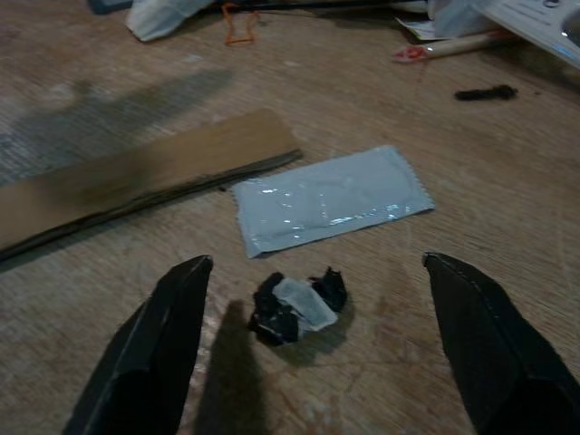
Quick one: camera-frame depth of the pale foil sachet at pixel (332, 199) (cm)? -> Roughly 14.3 cm.
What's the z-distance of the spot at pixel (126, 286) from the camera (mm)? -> The spot at pixel (126, 286) sits about 124 mm away.
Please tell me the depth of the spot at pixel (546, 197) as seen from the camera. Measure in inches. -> Somewhere near 5.9 in.
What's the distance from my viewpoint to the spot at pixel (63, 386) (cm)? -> About 10.4 cm from the camera.
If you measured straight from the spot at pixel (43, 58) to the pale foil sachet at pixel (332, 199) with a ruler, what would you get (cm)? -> About 22.0 cm.
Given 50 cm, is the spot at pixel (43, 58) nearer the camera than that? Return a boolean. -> True
